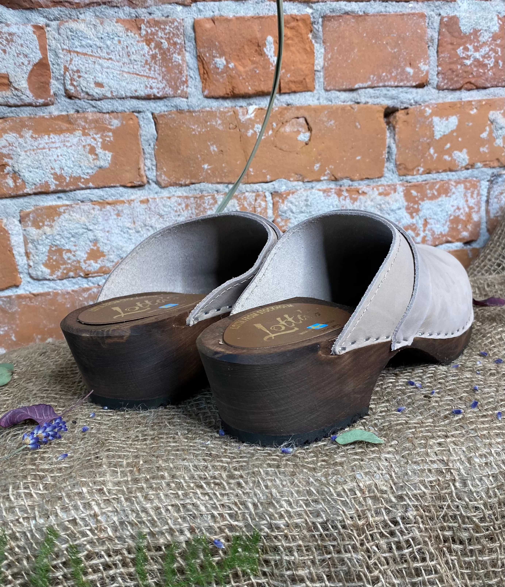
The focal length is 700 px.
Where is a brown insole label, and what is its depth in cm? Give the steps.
Position in the image: (138, 307)
Edge pixels: (77, 317), (204, 296)
Apparent span = sqrt((204 - 77)^2 + (317 - 296)^2) = 129 px
True span: about 8.9 cm
Depth = focal length * true span / apparent span = 700 * 8.9 / 129 = 48.3 cm
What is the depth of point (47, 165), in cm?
60.1
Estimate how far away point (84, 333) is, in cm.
44.1
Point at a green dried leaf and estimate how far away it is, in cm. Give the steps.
Position in the image: (358, 437)
Edge pixels: (336, 437), (383, 441)
Apparent span = sqrt((383 - 336)^2 + (441 - 437)^2) = 47 px
True span: about 2.7 cm
Depth = focal length * true span / apparent span = 700 * 2.7 / 47 = 40.2 cm
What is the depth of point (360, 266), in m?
0.53
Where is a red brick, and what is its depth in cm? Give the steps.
Position in the image: (108, 229)
Edge pixels: (26, 251), (263, 194)
Apparent span = sqrt((263 - 26)^2 + (251 - 194)^2) = 244 px
True span: about 21.8 cm
Depth = focal length * true span / apparent span = 700 * 21.8 / 244 = 62.5 cm
